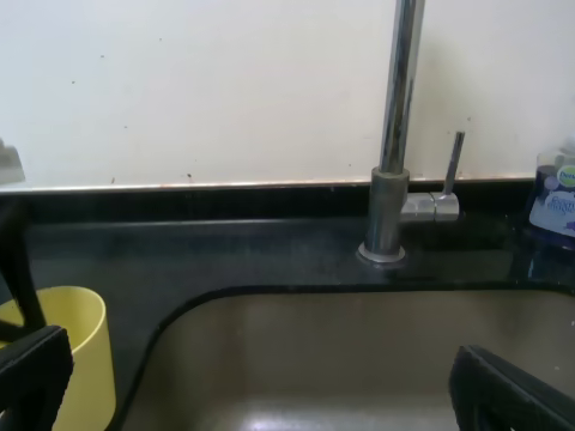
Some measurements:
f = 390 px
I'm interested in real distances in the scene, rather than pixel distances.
The spot at column 472, row 162 lies at a distance from the spot at column 268, row 302 of about 0.315 metres.
The distance from the camera to the spot at column 31, row 253 is 0.435 metres.
The estimated depth of the spot at column 213, row 115 from the camera is 0.459 metres.
The spot at column 199, row 279 has a depth from the camera of 0.387 metres.
